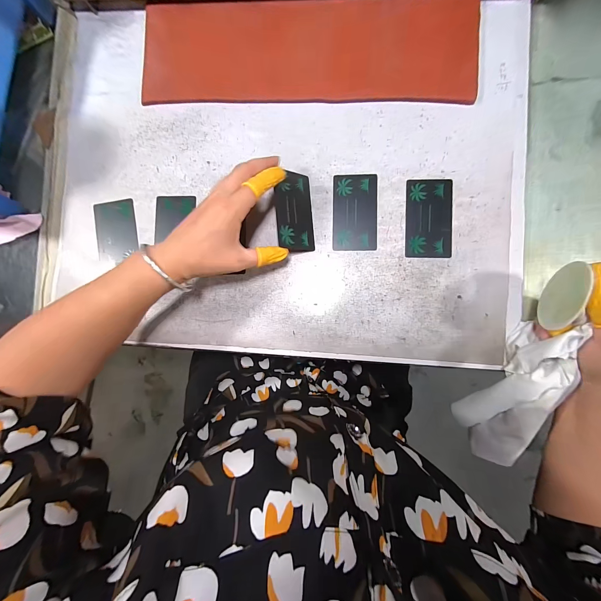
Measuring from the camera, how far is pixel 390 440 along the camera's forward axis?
202mm

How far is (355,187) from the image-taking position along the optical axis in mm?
308

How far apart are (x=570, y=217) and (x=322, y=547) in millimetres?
386

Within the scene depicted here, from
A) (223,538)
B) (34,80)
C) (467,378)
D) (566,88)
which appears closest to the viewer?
(223,538)

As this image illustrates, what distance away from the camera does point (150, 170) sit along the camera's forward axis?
1.084 feet

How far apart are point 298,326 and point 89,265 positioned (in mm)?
263

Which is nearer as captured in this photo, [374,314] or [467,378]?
[374,314]

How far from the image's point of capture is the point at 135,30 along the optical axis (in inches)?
13.45

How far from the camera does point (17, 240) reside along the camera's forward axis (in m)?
0.344

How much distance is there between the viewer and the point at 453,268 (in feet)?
0.967

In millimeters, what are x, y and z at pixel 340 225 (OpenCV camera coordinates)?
(45, -85, 308)

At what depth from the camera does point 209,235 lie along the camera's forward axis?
241 millimetres

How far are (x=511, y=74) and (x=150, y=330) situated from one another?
49.9 cm

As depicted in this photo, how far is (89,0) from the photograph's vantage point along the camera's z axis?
1.097 ft

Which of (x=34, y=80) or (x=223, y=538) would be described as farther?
(x=34, y=80)

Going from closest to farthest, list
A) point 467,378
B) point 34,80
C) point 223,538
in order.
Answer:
1. point 223,538
2. point 34,80
3. point 467,378

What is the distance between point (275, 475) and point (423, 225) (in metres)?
0.276

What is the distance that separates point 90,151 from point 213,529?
42.3cm

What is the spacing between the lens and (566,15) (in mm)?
308

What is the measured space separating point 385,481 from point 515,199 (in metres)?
0.309

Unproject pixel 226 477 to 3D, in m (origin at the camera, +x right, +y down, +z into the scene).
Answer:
(-0.043, 0.103, 0.159)

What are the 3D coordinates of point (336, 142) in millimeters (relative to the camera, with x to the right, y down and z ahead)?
(42, -182, 312)

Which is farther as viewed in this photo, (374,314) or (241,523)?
(374,314)
